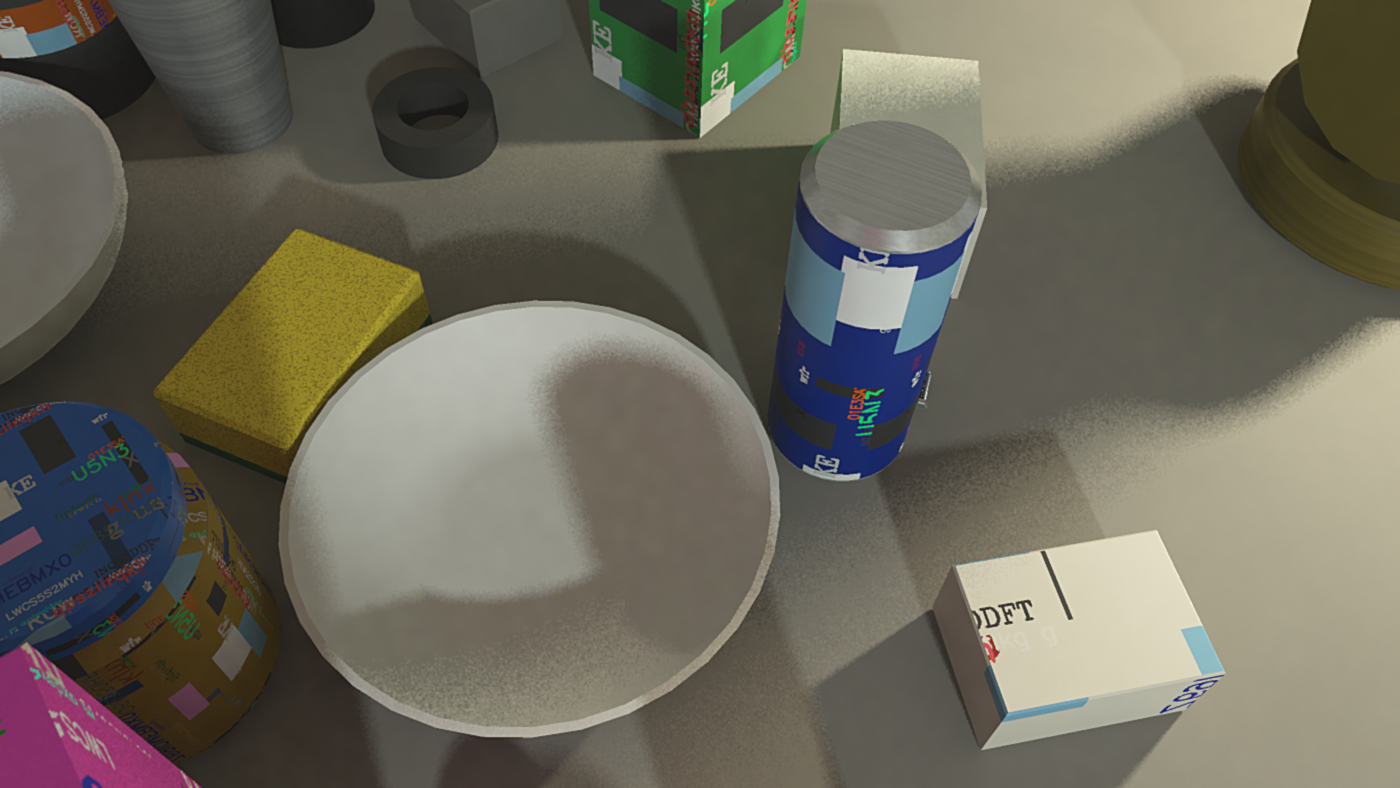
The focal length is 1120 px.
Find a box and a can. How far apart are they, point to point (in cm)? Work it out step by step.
Box: at (1073, 638), depth ≈ 34.8 cm
Can: at (866, 292), depth ≈ 32.6 cm
Difference across the image ≈ 12.6 cm
Depth difference = 34.8 − 32.6 = 2.2 cm
Straight-line distance = √(difference across the image² + depth difference²) = √(12.6² + 2.2²) = 12.8 cm
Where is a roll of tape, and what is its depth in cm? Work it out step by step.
Pixel: (433, 100)
Opposite edges: (377, 132), (494, 113)
Apparent size = √((494 − 377)² + (132 − 113)²) = 119 px
True size ≈ 5.2 cm
Depth = focal length × true size / apparent size = 1120 × 5.2 / 119 = 48.9 cm
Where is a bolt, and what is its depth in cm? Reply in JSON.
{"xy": [923, 395], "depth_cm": 43.8}
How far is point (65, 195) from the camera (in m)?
0.473
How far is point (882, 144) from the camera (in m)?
0.329
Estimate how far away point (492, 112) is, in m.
0.503
